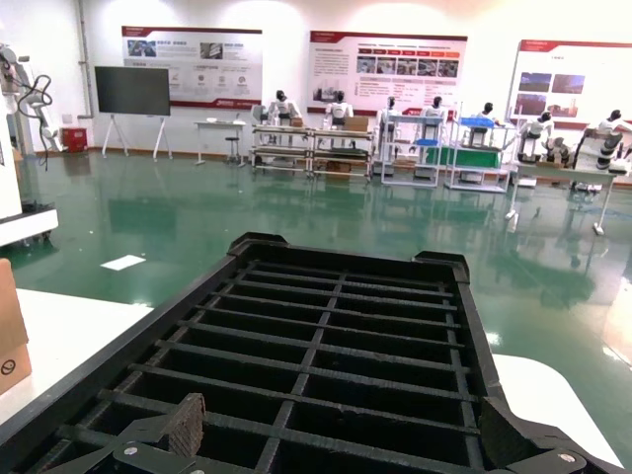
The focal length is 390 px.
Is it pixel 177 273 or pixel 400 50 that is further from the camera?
pixel 400 50

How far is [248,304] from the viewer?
0.474m

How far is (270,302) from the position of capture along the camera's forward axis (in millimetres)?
470

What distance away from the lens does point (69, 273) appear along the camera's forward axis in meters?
2.579

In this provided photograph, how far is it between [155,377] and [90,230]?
11.770 feet

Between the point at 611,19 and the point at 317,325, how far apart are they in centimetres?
735.2

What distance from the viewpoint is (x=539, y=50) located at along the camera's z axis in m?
5.663

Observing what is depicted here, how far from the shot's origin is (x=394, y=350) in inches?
15.83

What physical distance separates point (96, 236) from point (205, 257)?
109.1cm

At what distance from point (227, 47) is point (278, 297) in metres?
6.944

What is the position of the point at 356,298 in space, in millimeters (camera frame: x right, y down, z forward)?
(49, 74, 487)

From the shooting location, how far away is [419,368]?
0.359m

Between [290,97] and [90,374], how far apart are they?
263.67 inches

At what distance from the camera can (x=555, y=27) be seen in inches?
220.94

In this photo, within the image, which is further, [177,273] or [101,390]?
[177,273]

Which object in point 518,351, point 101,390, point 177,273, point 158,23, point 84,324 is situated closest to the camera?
point 101,390

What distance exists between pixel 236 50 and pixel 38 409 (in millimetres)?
7092

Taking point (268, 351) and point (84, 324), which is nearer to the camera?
point (268, 351)

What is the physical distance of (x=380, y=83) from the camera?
6220 millimetres

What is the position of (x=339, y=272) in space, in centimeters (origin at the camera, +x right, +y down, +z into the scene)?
(3.1, 4.8, 57.6)

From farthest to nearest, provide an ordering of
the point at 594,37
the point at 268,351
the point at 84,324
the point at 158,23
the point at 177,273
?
1. the point at 158,23
2. the point at 594,37
3. the point at 177,273
4. the point at 84,324
5. the point at 268,351

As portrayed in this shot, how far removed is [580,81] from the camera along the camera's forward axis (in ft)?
18.611

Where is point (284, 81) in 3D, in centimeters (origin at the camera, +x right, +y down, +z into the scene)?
(-55.6, -264.6, 645.8)
